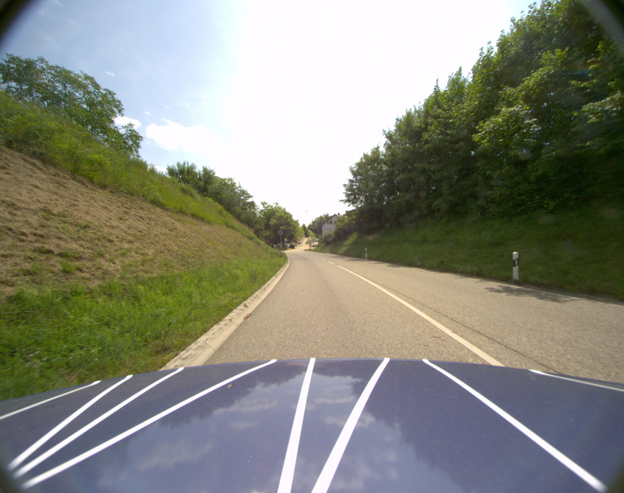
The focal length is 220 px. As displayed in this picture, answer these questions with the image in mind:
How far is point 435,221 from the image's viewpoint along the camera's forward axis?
49.7 feet

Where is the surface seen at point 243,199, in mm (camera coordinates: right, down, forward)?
(-14183, -10082, 44464)

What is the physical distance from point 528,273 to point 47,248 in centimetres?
1315

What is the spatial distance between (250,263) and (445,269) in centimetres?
1066

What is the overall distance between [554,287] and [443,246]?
677 cm

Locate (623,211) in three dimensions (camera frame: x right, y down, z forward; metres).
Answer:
(9.94, -1.20, 7.02)

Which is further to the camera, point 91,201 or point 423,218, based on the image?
point 423,218

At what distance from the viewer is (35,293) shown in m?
3.06

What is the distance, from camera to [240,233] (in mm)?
21338

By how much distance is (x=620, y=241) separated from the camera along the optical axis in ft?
21.4

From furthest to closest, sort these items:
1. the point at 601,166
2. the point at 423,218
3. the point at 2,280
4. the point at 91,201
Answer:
1. the point at 423,218
2. the point at 601,166
3. the point at 91,201
4. the point at 2,280

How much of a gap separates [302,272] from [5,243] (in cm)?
1073

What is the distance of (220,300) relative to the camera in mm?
5841

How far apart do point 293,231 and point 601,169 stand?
72.8m

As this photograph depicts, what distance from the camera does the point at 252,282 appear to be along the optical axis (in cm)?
815

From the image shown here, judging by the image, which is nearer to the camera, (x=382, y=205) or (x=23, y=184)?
(x=23, y=184)

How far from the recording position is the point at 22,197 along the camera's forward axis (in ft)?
14.3

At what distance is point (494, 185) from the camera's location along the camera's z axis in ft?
41.5

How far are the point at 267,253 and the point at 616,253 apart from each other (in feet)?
64.8

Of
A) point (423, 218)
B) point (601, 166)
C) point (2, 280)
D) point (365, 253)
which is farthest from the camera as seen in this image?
point (365, 253)

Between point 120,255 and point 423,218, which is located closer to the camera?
point 120,255

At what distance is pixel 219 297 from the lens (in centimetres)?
592

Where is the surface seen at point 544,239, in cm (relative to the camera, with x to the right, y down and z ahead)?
(897, -38, 851)
